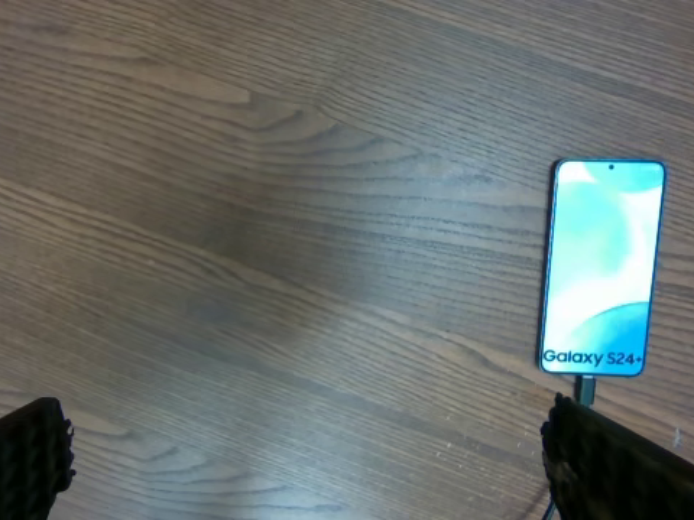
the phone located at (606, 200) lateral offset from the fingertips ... 22.1 cm to the right
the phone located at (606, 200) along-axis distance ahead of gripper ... 24.6 cm
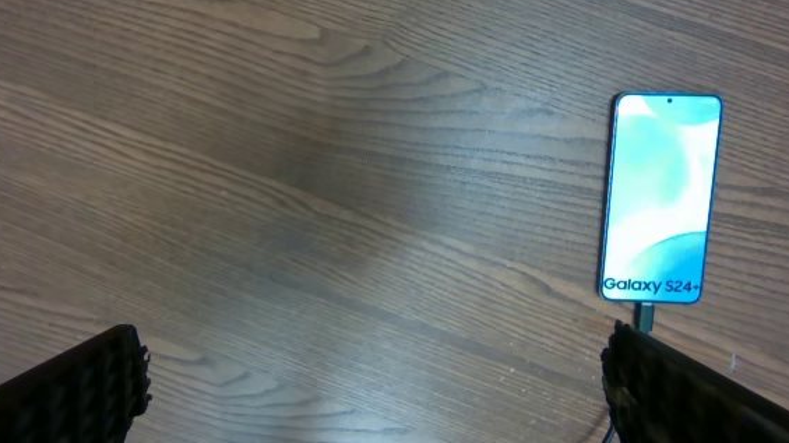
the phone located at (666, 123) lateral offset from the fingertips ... 22.2 cm to the right
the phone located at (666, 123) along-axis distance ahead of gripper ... 24.7 cm
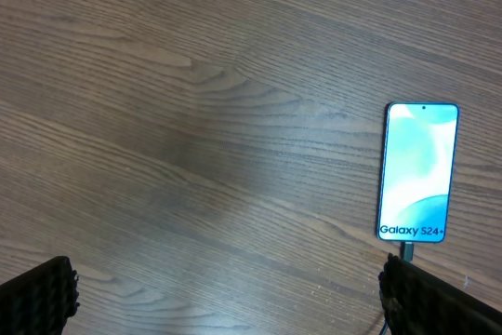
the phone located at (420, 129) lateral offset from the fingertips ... 22.1 cm to the right
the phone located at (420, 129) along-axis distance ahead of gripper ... 24.5 cm
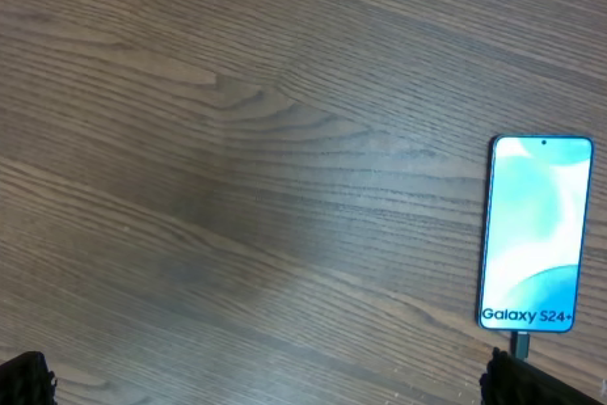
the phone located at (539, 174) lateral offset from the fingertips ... 22.1 cm to the right
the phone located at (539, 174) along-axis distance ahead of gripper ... 24.5 cm
